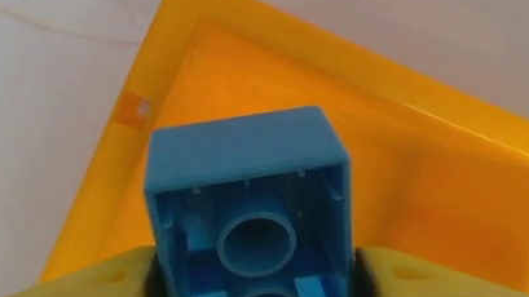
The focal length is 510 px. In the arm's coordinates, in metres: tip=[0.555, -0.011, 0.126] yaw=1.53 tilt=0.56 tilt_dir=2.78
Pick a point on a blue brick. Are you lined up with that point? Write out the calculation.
Blue brick: at (247, 194)
Going straight down, the gripper lands at: (261, 273)
Gap right in the picture ≈ -0.004 m
Gap up in the picture ≈ 0.016 m
Picture right, in the arm's axes = (cos(yaw), sin(yaw)) = (cos(1.53), sin(1.53)) = (0.041, 0.999)
Picture up, in the arm's axes = (-sin(yaw), cos(yaw)) = (-0.999, 0.041)
Move = gap right × picture right + gap up × picture up = -0.004 × (0.041, 0.999) + 0.016 × (-0.999, 0.041) = (-0.016, -0.003) m
Goal = tip + move = (0.555, -0.011) + (-0.016, -0.003) = (0.539, -0.014) m
Length of the move = √((-0.016)² + (-0.003)²) = 0.016 m
Lined up (within 0.02 m)? 0.016 < 0.02, so yes
